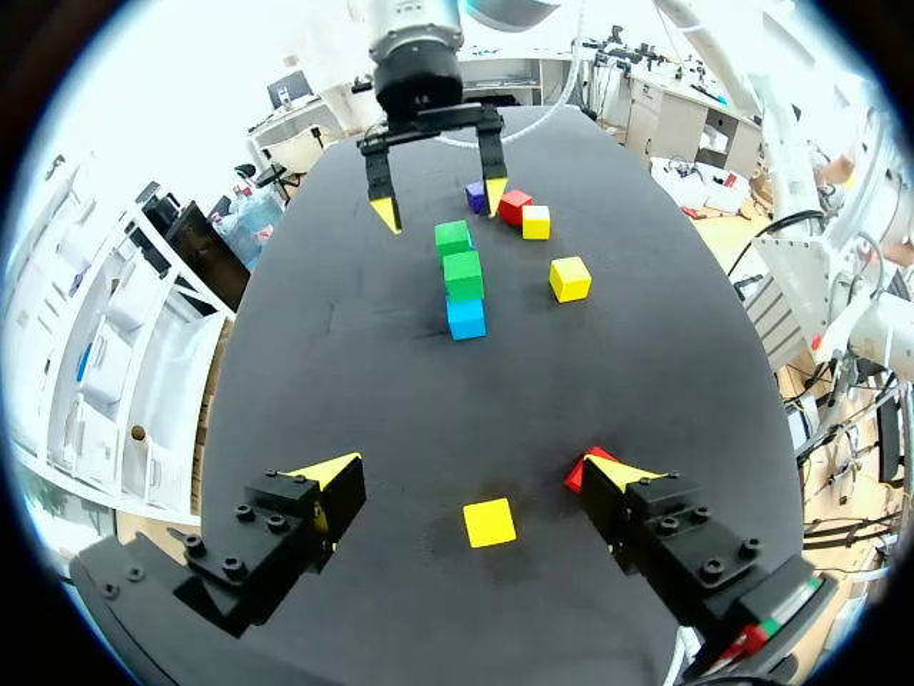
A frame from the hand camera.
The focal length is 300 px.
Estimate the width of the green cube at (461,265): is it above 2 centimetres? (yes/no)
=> yes
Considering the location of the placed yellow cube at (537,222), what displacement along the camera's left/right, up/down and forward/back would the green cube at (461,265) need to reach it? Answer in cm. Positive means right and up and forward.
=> (8, 7, 6)
